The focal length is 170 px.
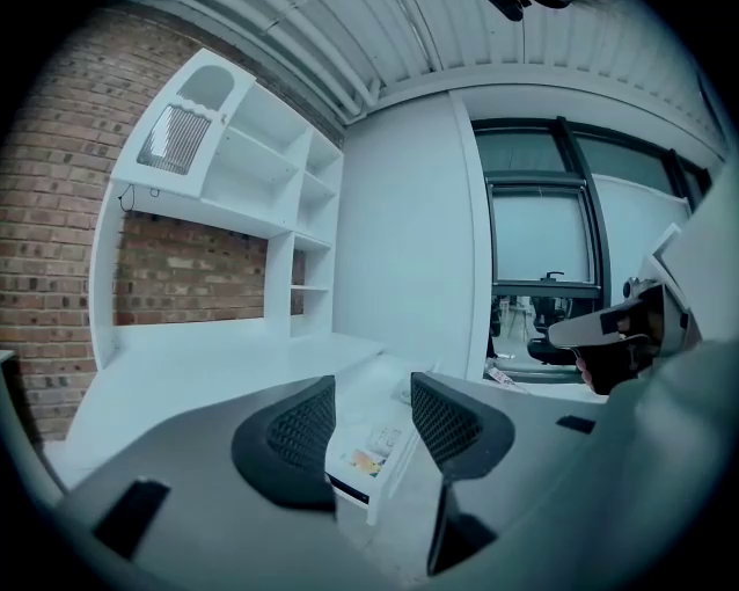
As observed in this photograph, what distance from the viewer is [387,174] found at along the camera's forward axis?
111.5 cm

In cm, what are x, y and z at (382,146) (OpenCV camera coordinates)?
(10.3, -118.7, 113.8)

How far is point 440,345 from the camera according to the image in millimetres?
941

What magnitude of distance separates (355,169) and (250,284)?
1184 millimetres

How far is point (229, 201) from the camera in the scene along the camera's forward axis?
24.24 inches

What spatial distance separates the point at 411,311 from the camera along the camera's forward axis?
1.026 metres

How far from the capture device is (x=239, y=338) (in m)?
0.631

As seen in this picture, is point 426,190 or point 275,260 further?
point 426,190

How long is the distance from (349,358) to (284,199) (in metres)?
0.784

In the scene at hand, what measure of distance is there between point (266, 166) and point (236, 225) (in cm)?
31.8

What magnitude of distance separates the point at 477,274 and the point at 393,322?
1.870 feet

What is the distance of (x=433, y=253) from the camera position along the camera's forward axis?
3.187 ft

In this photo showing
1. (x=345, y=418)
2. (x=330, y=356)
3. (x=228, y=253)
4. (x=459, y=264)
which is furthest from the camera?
(x=459, y=264)

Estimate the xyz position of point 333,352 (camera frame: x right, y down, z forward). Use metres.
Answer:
(-0.142, 0.224, 0.656)

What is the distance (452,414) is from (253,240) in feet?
3.414

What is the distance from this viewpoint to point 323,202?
3.180 feet

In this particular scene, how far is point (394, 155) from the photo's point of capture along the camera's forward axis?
42.97 inches

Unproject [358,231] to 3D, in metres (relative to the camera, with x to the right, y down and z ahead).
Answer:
(-0.080, -0.466, 1.217)

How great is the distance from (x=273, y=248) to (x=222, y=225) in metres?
0.258

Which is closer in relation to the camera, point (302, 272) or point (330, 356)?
point (330, 356)

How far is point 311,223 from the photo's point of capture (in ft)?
3.318

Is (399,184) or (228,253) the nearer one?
(228,253)

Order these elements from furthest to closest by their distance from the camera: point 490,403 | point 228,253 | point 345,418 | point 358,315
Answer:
1. point 358,315
2. point 228,253
3. point 345,418
4. point 490,403
